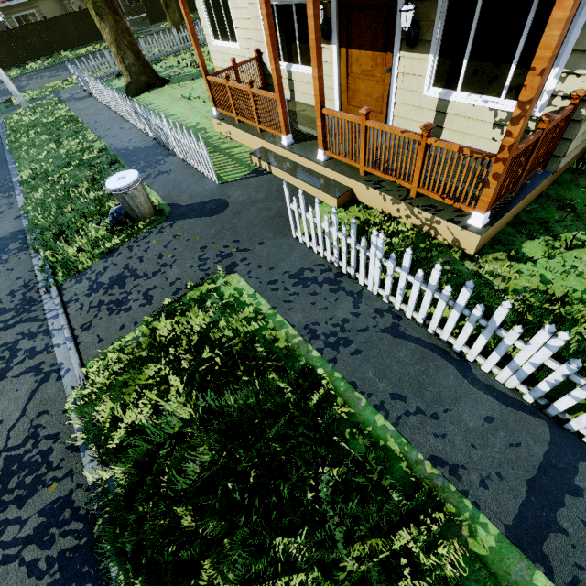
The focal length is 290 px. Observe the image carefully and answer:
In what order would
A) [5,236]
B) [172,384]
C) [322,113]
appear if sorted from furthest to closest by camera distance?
[5,236], [322,113], [172,384]

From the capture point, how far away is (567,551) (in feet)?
7.76

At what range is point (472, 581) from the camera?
2357 millimetres

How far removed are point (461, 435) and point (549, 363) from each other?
3.48ft

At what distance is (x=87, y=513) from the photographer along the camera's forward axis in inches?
125

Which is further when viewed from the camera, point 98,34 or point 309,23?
point 98,34

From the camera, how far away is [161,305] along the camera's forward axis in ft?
15.8

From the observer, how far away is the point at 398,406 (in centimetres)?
325

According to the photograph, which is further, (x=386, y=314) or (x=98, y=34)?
(x=98, y=34)

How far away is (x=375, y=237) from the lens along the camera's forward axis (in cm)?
350

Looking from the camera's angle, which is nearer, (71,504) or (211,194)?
(71,504)

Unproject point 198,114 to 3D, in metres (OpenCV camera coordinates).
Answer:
(-3.20, -6.02, 9.90)

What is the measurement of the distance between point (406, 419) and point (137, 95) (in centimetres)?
1579

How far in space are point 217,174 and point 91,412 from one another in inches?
225

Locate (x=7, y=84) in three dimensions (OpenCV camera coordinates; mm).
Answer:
(-13149, -9603, 13508)

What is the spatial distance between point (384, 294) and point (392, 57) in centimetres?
480

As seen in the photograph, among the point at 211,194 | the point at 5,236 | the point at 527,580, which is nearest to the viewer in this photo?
the point at 527,580

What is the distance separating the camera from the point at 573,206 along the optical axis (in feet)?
15.0

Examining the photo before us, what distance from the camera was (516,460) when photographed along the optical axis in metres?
2.79

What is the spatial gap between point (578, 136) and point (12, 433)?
8.95m

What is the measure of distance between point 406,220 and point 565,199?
8.23 ft

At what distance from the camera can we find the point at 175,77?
1341 centimetres

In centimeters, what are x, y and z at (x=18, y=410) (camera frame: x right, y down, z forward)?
(-382, 164, 408)
